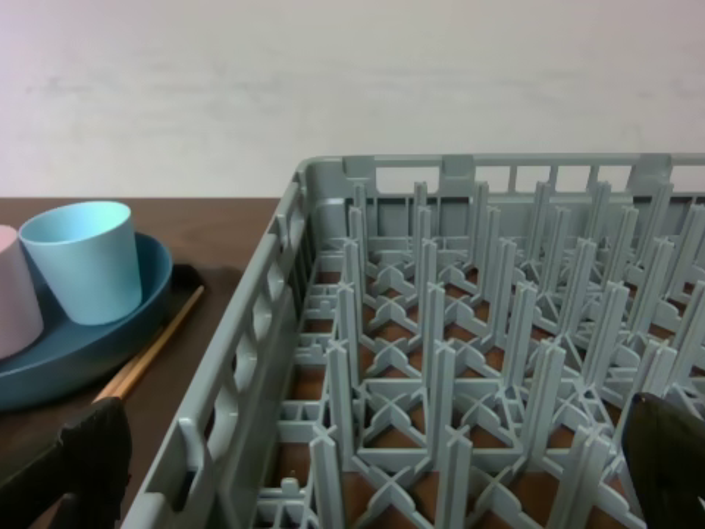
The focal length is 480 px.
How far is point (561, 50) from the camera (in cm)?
51.9
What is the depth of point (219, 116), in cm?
57.3
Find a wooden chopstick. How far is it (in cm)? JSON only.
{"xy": [132, 369], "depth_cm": 33.6}
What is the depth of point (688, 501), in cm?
7.3
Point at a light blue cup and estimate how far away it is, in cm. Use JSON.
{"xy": [100, 254], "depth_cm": 34.6}
